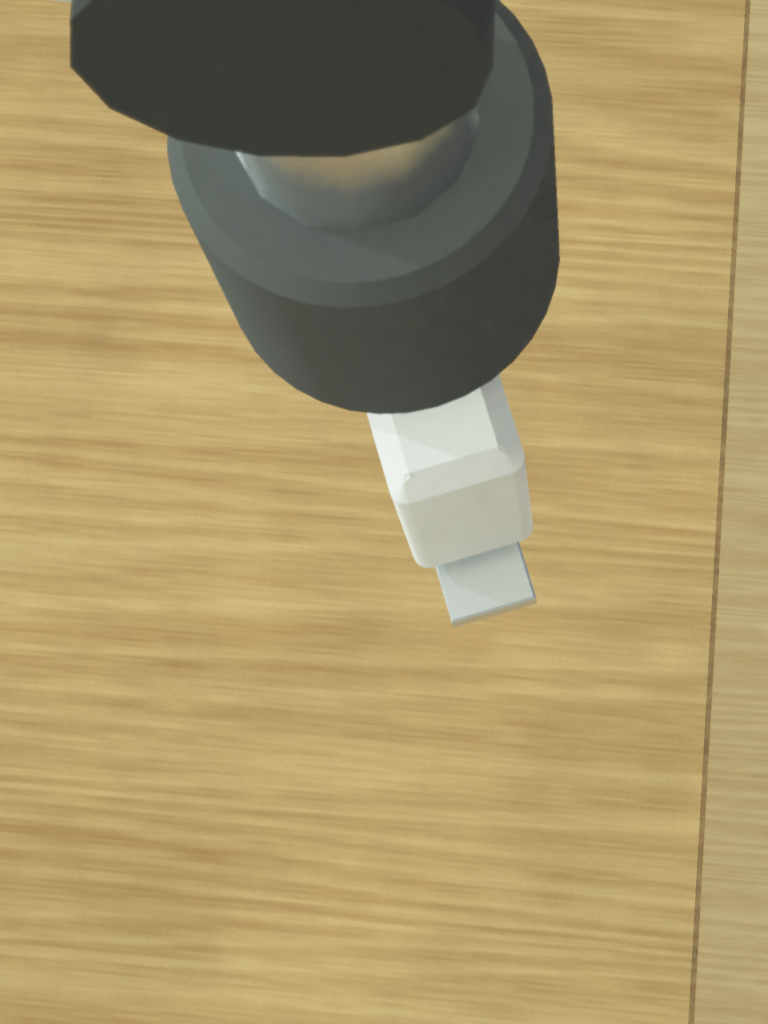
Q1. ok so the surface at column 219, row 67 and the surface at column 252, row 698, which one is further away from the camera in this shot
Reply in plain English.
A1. The surface at column 252, row 698, by depth.

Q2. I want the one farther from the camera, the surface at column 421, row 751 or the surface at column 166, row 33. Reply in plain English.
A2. Looks like the surface at column 421, row 751.

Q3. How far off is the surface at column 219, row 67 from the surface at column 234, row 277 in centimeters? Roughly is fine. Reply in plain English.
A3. About 8cm.

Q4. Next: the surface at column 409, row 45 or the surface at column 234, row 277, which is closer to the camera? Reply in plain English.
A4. The surface at column 409, row 45 sits closer.

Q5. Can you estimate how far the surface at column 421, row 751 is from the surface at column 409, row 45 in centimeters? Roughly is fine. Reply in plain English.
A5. My estimate is 44cm.

